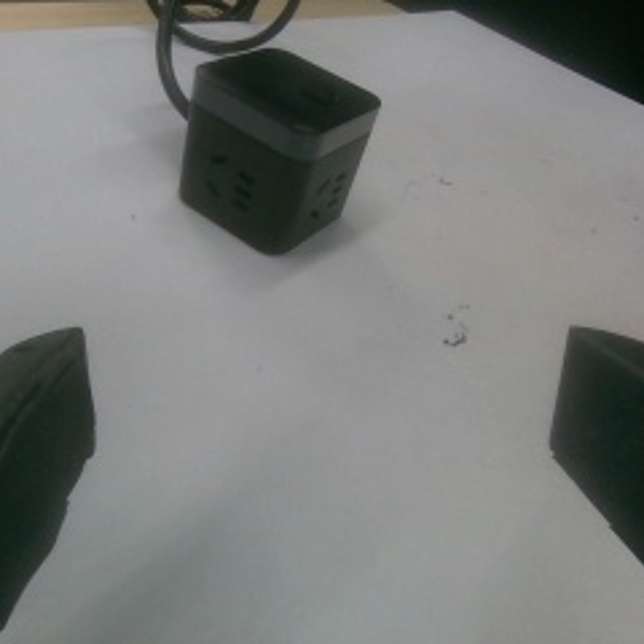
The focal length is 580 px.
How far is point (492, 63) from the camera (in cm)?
49.9
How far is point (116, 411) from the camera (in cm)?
17.2
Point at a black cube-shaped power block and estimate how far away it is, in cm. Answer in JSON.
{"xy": [283, 116], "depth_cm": 20.7}
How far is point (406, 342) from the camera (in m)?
0.223
